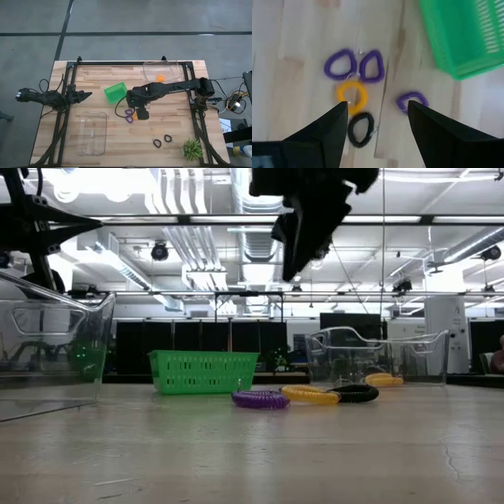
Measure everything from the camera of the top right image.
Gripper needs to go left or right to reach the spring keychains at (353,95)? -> Left
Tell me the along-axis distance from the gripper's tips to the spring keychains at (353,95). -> 5 inches
